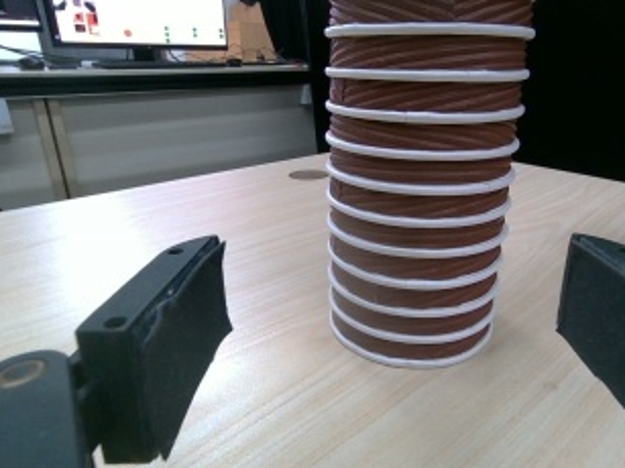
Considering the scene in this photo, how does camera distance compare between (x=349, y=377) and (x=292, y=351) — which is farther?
(x=292, y=351)

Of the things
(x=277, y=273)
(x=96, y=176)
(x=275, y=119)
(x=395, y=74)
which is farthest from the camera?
(x=275, y=119)

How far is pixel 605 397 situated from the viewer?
176mm

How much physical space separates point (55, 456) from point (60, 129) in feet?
4.816

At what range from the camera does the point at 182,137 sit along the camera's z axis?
59.58 inches

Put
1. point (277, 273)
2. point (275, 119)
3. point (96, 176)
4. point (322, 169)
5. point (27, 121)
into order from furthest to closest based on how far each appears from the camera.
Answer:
1. point (275, 119)
2. point (96, 176)
3. point (27, 121)
4. point (322, 169)
5. point (277, 273)

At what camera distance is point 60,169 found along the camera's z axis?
4.387 feet

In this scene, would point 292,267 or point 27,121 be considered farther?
point 27,121

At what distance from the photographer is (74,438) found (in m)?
0.051

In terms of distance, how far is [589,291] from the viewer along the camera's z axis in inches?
3.21

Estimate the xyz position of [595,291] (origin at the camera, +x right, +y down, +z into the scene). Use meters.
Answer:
(0.054, 0.011, 0.079)

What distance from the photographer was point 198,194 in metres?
0.471

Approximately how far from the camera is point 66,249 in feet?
1.142

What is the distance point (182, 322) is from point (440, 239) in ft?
0.404

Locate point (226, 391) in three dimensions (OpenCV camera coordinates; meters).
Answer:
(-0.037, 0.068, 0.195)

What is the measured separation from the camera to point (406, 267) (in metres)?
0.186

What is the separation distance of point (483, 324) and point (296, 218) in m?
0.221

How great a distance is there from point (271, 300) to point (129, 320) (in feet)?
0.655

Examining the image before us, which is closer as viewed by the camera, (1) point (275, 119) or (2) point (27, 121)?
(2) point (27, 121)

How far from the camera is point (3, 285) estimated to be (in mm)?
295

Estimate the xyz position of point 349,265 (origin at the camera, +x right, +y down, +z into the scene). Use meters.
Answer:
(0.017, 0.014, 0.202)

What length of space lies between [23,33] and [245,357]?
69.94 inches

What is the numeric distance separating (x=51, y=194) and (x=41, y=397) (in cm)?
147.8
